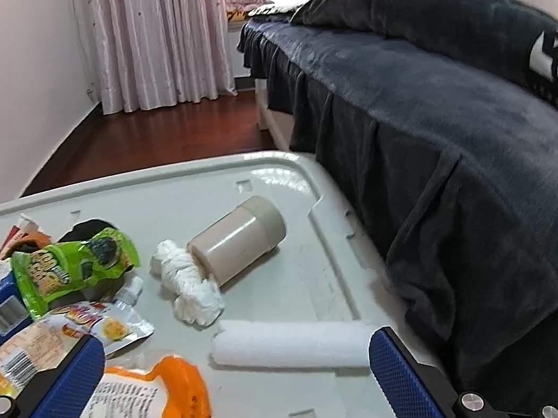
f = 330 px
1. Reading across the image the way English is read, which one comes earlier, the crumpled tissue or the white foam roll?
The crumpled tissue
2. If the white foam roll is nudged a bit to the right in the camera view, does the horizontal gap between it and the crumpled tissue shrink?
No
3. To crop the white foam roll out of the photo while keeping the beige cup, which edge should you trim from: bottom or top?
Bottom
